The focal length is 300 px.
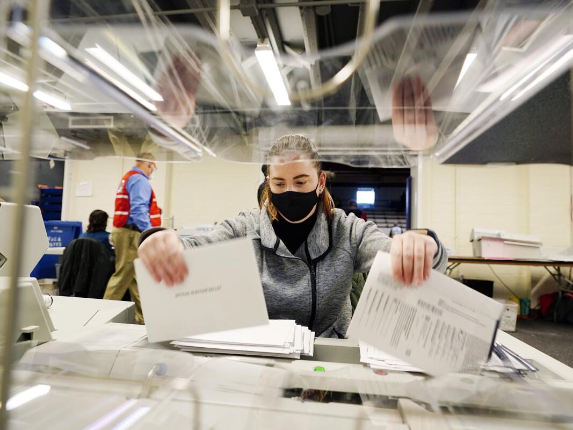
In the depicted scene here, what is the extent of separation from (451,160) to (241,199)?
79 cm

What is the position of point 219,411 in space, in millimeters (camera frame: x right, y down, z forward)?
(-90, 264, 408)

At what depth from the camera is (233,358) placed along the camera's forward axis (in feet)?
1.96

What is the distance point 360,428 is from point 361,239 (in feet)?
2.23

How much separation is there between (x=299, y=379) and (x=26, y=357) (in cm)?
49

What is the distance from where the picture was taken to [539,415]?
36 centimetres

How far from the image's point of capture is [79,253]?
2.07 m

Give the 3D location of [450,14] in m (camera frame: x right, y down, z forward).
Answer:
(0.44, -0.53, 0.81)

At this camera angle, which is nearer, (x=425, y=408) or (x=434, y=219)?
(x=425, y=408)

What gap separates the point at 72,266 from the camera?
2057 mm

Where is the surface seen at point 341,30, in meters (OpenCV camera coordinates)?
(0.37, -1.24, 2.04)

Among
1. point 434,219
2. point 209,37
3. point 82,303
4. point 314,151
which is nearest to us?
point 314,151

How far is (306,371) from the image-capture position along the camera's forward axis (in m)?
0.53

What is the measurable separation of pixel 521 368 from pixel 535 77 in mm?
563

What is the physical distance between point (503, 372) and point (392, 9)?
1215 mm

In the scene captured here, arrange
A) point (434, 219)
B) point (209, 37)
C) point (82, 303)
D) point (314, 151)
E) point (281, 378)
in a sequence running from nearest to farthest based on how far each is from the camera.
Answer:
point (281, 378)
point (314, 151)
point (209, 37)
point (82, 303)
point (434, 219)

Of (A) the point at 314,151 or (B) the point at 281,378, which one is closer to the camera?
(B) the point at 281,378

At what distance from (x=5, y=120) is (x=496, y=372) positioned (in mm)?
852

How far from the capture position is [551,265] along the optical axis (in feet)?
9.06

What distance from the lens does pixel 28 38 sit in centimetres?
34

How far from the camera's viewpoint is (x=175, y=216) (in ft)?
9.19

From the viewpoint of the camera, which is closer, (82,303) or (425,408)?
(425,408)

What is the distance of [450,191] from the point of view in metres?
1.11
